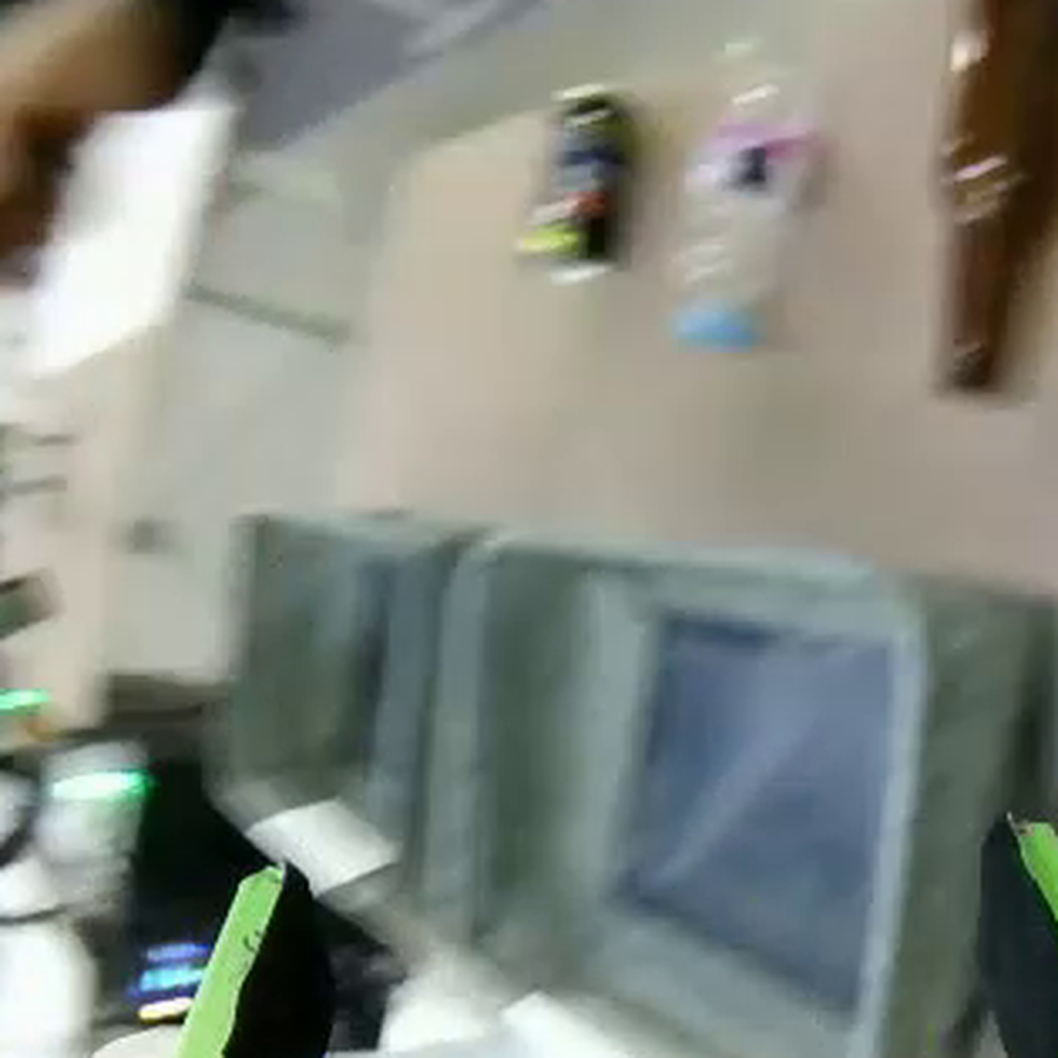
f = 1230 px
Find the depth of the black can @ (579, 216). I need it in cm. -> 73.6 centimetres
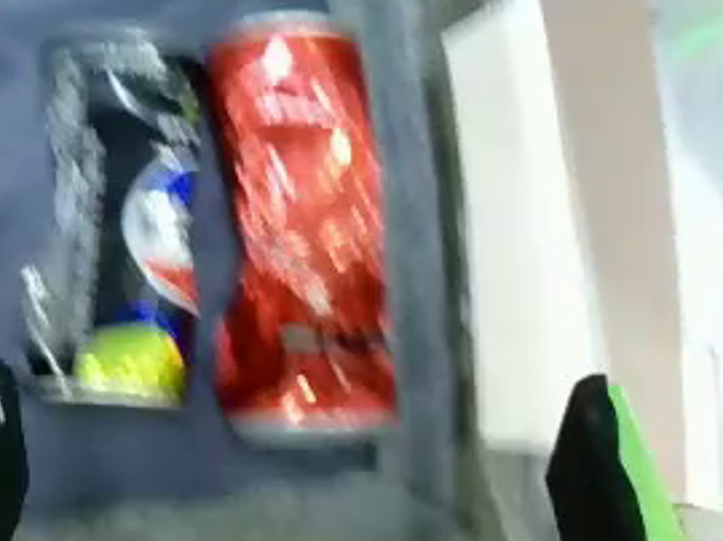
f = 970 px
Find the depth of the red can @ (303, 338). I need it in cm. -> 27.5 centimetres
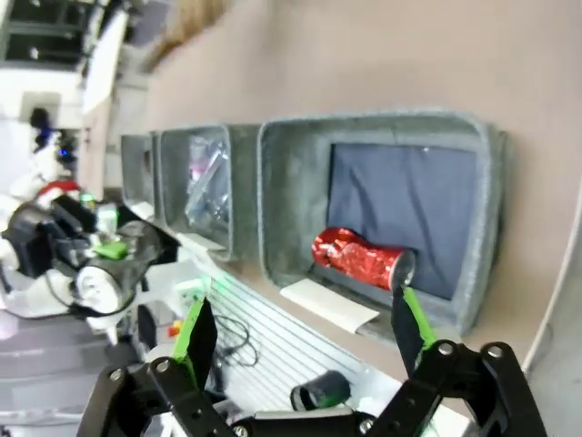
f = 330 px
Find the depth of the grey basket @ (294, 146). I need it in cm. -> 45.1 centimetres
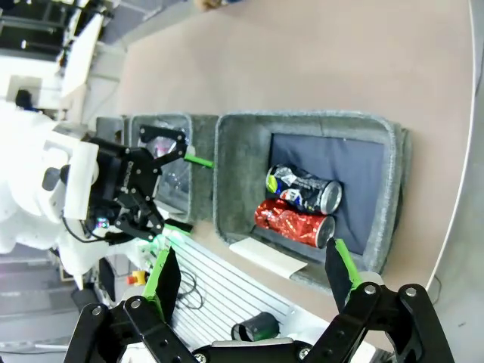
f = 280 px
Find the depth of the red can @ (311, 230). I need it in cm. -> 38.9 centimetres
